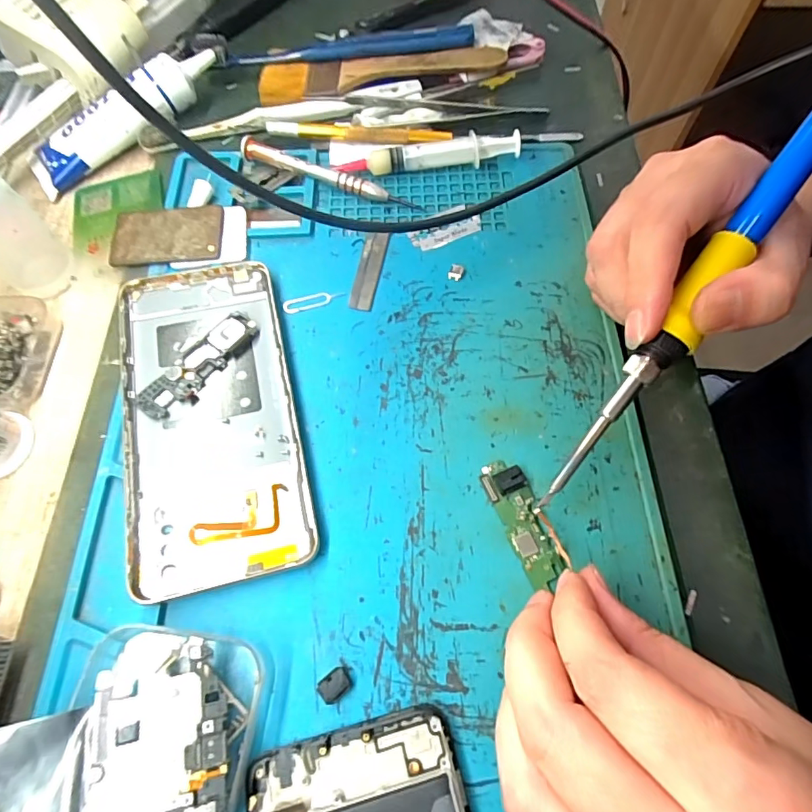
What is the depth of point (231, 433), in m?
0.219
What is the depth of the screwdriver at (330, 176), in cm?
28.4
